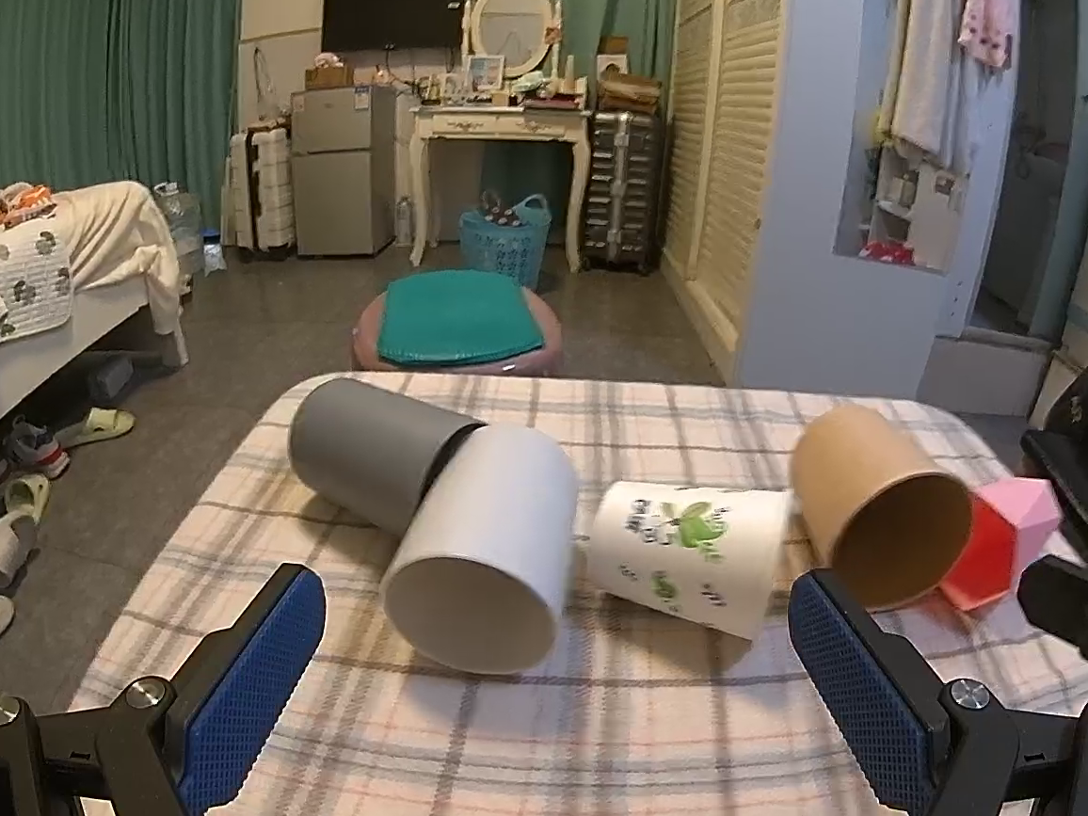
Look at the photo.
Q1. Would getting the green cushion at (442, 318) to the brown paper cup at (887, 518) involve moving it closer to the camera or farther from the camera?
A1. closer

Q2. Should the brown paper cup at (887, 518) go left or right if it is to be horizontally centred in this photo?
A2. left

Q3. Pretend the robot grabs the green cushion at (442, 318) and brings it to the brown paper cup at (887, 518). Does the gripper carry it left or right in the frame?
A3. right

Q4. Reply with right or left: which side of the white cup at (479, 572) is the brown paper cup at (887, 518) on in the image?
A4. right

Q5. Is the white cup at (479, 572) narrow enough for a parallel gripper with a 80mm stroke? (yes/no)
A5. yes

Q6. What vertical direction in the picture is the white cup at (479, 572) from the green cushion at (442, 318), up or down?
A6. down

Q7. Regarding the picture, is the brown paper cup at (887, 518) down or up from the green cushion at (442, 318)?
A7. down

